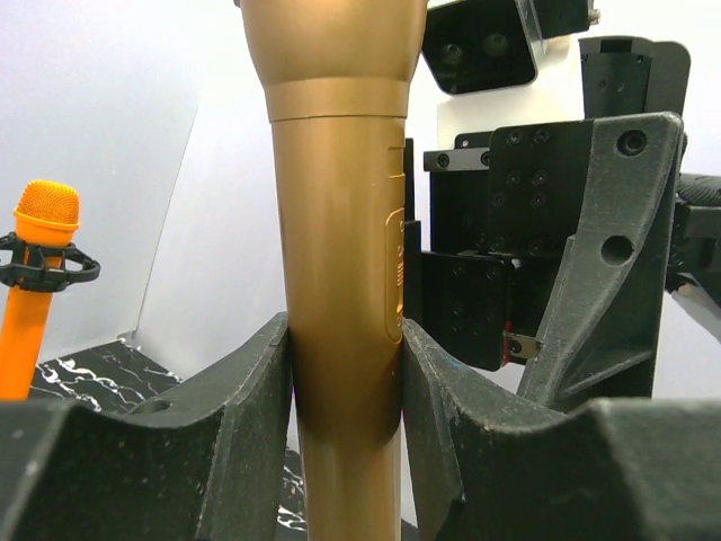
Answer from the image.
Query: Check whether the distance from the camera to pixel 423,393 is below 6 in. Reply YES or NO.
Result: YES.
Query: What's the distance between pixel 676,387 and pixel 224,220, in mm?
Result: 711 mm.
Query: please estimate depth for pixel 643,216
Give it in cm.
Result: 12.2 cm.
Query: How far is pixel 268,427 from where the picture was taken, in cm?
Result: 9.6 cm.
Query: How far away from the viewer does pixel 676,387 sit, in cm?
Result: 55.4 cm.
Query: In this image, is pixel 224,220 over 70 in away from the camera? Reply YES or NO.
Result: NO.
